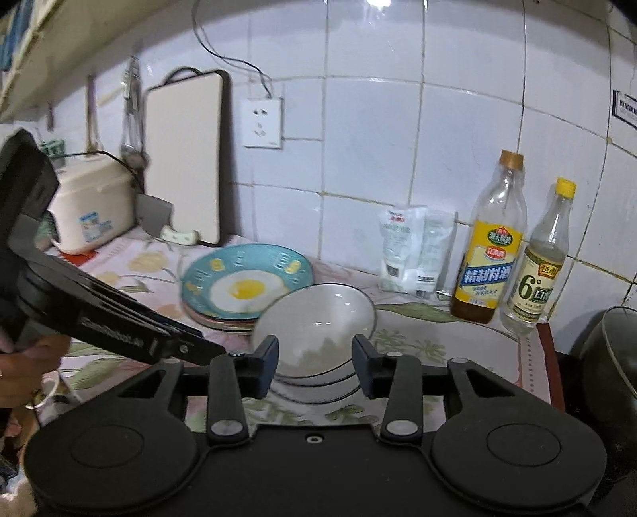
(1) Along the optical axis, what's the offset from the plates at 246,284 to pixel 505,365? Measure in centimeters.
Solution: Depth difference is -11.8 centimeters.
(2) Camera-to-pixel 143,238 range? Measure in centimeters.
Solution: I'd say 64.2 centimeters.
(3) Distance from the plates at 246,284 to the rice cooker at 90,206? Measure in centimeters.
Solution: I get 46.8 centimeters.
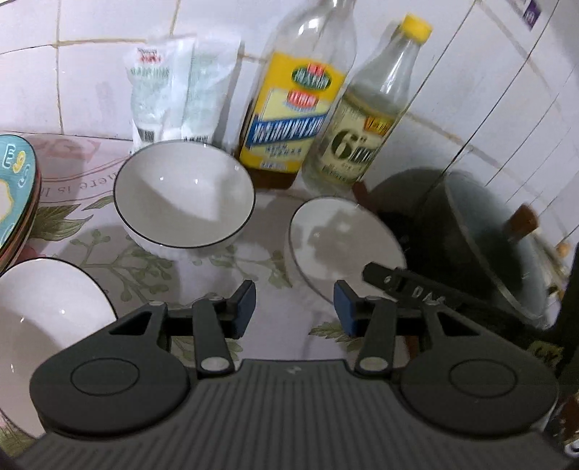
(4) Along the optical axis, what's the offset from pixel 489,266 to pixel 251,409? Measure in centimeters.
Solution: Depth difference is -17.6 centimeters.
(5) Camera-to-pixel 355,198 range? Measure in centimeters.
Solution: I'd say 37.7 centimeters.
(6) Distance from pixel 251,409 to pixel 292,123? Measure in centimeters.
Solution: I get 25.2 centimeters.
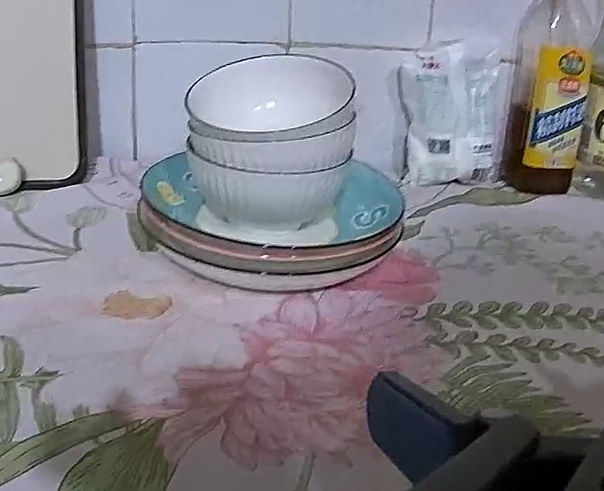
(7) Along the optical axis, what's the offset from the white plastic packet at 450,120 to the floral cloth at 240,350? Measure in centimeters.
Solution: Depth difference is -24.9 centimeters.
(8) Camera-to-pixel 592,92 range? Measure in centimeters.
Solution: I'd say 64.1 centimeters.
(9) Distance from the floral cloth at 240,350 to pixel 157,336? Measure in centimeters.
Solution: I get 5.1 centimeters.
